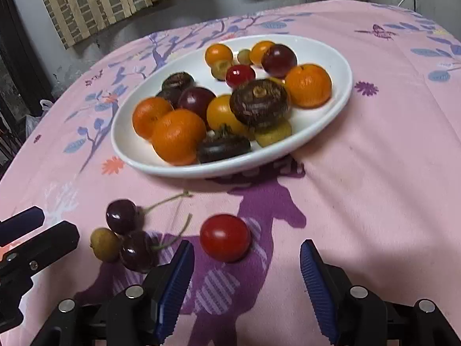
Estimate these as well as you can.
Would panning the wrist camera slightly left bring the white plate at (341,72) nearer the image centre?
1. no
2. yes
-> 1
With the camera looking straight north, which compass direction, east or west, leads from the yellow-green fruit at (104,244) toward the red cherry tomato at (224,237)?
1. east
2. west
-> 1
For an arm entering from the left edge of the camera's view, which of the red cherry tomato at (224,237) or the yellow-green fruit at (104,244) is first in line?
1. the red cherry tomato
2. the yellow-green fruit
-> 2
